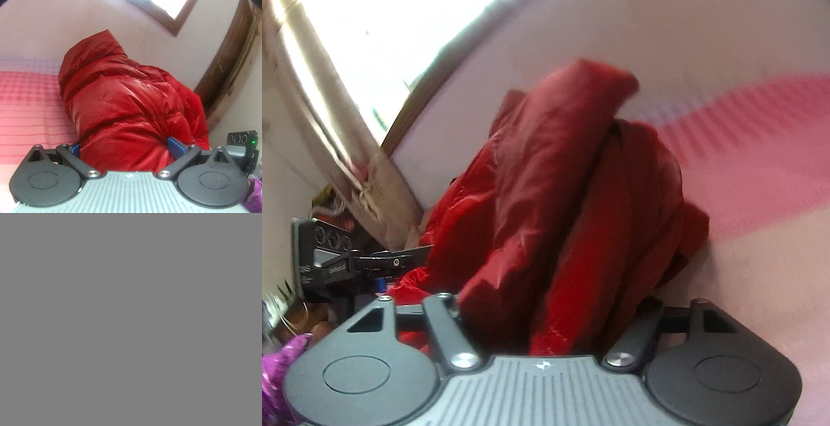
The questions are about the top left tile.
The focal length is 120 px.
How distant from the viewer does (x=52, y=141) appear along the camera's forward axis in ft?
0.707

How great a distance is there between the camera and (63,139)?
0.235 m

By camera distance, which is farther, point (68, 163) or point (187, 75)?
point (187, 75)

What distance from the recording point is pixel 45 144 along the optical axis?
7.90 inches

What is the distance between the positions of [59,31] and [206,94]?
114.8 centimetres

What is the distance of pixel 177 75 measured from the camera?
65.4 cm

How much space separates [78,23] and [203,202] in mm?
453

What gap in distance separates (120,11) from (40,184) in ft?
1.527

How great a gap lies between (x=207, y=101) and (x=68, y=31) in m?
1.254

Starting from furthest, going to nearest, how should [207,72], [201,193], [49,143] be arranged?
[207,72]
[49,143]
[201,193]

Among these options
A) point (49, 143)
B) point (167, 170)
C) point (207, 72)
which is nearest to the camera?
point (167, 170)

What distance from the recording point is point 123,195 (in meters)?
0.045

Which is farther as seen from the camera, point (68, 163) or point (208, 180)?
point (68, 163)

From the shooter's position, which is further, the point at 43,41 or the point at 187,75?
the point at 187,75

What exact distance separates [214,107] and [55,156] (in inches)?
55.52

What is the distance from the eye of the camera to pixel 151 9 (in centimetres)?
34.8

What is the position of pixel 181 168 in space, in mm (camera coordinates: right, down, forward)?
(32, 35, 65)

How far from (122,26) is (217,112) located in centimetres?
128.5

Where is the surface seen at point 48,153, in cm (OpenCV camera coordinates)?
(-6.6, 3.4, 7.9)

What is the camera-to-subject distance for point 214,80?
883 mm

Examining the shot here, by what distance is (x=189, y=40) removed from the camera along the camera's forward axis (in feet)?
1.731

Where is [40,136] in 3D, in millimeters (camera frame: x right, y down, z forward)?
(-190, 54, 206)

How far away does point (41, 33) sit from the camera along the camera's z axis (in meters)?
0.250
